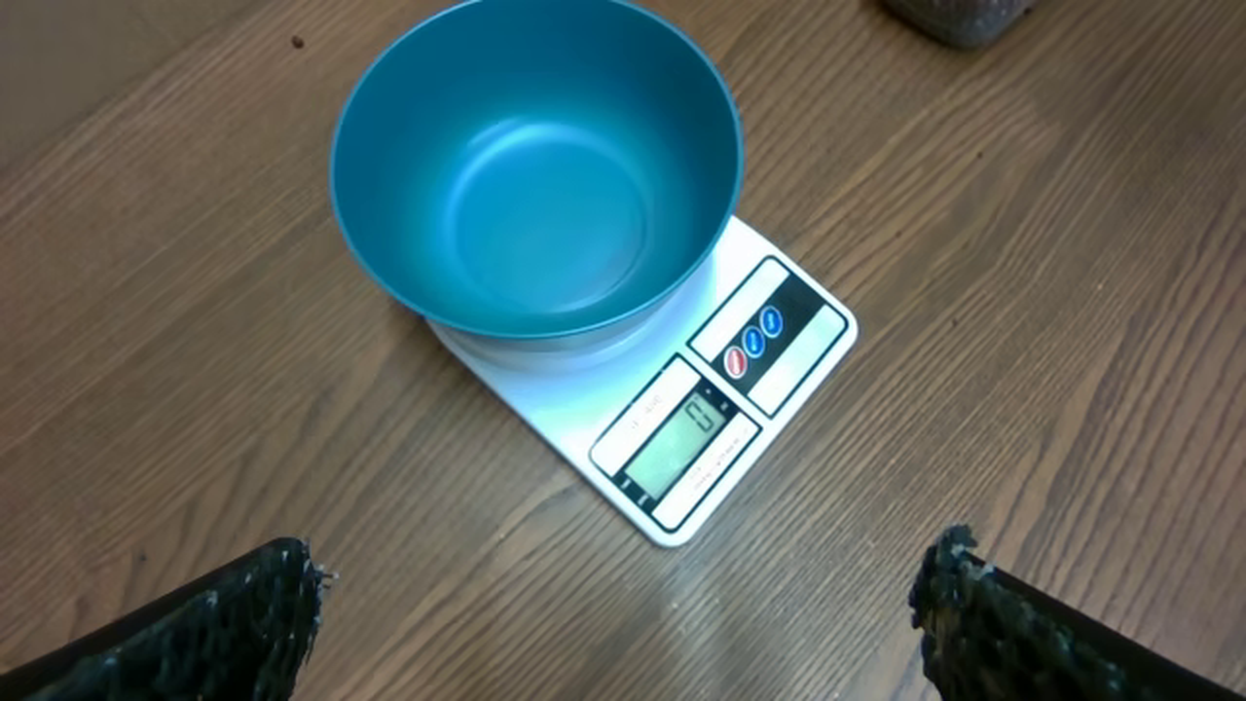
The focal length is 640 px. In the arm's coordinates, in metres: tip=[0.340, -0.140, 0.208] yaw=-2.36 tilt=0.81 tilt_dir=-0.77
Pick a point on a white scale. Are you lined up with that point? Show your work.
White scale: pixel (664, 398)
Going straight down, the gripper lands at: (632, 584)
Error right in the image ≈ 0.015 m
Error up in the image ≈ 0.084 m
Image right, in the arm's axes = (cos(yaw), sin(yaw)) = (cos(-2.36), sin(-2.36)) = (-0.710, -0.704)
Image up, in the arm's axes = (-sin(yaw), cos(yaw)) = (0.704, -0.710)
Move = error right · image right + error up · image up = 0.015 · (-0.710, -0.704) + 0.084 · (0.704, -0.710) = (0.048, -0.070) m
Goal = tip + move = (0.340, -0.140) + (0.048, -0.070) = (0.388, -0.210) m
Distance to move = √(0.048² + (-0.070)²) = 0.085 m
Lined up (within 0.02 m)? 0.085 ≥ 0.02, so no
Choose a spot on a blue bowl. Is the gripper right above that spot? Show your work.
Blue bowl: pixel (538, 164)
Going straight down, the gripper lands at: (632, 584)
Error right in the image ≈ -0.050 m
Error up in the image ≈ 0.201 m
Image right, in the arm's axes = (cos(yaw), sin(yaw)) = (cos(-2.36), sin(-2.36)) = (-0.710, -0.704)
Image up, in the arm's axes = (-sin(yaw), cos(yaw)) = (0.704, -0.710)
Move = error right · image right + error up · image up = -0.050 · (-0.710, -0.704) + 0.201 · (0.704, -0.710) = (0.177, -0.108) m
Goal = tip + move = (0.340, -0.140) + (0.177, -0.108) = (0.517, -0.248) m
Distance to move = √(0.177² + (-0.108)²) = 0.207 m
Lined up (within 0.02 m)? 0.207 ≥ 0.02, so no
